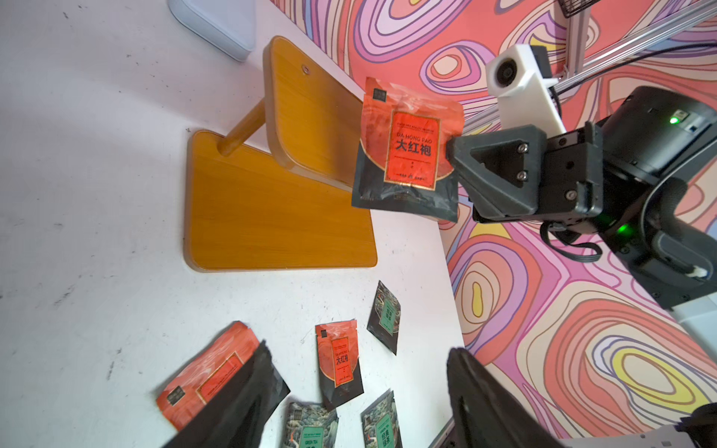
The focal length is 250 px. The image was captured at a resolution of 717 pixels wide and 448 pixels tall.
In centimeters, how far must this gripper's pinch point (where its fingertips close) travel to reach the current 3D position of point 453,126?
16.1

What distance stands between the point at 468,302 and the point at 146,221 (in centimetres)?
80.0

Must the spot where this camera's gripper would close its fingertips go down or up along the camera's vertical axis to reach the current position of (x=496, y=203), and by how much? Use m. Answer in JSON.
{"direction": "up", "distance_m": 0.063}

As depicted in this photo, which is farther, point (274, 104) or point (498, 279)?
point (498, 279)

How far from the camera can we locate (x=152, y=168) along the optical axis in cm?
21.9

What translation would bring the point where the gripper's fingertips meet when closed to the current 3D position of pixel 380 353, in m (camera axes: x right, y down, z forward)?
(0.033, 0.148, 0.302)

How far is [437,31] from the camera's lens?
55.9cm

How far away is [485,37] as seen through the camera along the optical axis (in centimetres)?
58.9

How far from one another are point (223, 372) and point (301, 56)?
0.824ft

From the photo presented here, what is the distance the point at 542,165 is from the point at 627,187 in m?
0.105

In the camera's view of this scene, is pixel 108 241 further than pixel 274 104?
Yes

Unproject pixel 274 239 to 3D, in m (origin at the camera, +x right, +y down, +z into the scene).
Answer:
(-0.098, 0.020, 0.287)

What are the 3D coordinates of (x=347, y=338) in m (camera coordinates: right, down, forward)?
(-0.017, 0.153, 0.346)

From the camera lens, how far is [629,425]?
53.5cm

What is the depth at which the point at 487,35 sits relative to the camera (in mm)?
584

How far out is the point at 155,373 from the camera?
186 mm

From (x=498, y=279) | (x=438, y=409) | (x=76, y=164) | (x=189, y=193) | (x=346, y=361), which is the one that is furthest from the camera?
(x=498, y=279)

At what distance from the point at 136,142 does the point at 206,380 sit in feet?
0.648

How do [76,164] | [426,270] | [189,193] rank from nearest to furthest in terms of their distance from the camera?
[76,164] → [189,193] → [426,270]

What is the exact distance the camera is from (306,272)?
0.324 metres

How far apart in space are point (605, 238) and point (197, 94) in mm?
439

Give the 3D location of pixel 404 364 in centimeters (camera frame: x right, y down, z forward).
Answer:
(7.9, 23.8, 44.1)

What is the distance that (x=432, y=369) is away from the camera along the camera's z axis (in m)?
0.515

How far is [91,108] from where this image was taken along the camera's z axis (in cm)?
19.7

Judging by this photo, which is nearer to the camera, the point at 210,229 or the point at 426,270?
the point at 210,229

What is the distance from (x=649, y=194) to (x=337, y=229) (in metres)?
0.332

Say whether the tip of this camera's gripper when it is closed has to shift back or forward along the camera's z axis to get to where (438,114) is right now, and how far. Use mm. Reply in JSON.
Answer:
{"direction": "forward", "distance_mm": 87}
